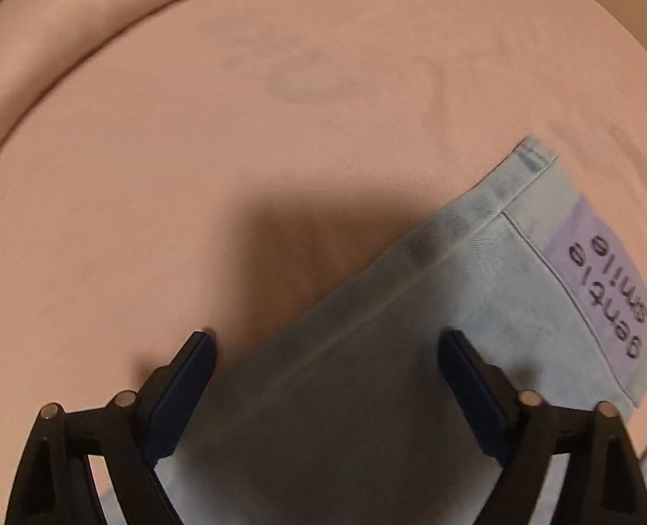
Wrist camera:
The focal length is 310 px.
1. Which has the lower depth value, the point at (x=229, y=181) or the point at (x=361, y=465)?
The point at (x=361, y=465)
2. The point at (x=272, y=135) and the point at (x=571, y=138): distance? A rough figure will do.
Approximately 14 centimetres
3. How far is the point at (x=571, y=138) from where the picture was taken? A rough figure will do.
Approximately 10 centimetres
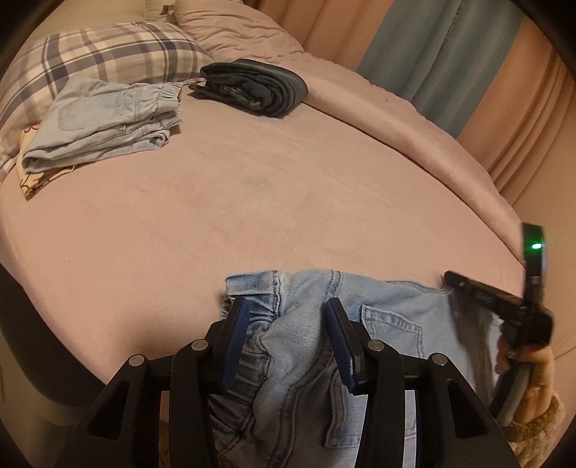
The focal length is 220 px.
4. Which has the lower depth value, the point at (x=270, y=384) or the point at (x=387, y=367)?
The point at (x=387, y=367)
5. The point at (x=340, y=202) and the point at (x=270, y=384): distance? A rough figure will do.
Approximately 23 centimetres
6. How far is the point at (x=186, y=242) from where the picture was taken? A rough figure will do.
Approximately 17 centimetres
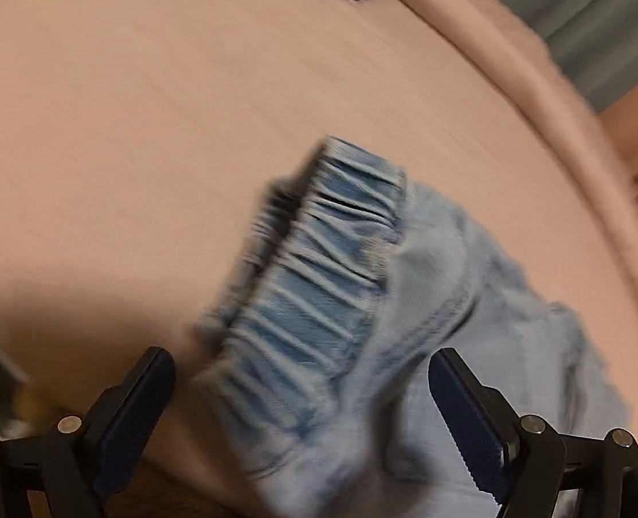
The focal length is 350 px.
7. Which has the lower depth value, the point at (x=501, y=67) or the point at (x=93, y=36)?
The point at (x=93, y=36)
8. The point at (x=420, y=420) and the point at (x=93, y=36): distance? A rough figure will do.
Approximately 20 centimetres
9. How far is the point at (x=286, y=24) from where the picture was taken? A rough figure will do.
Approximately 18 centimetres
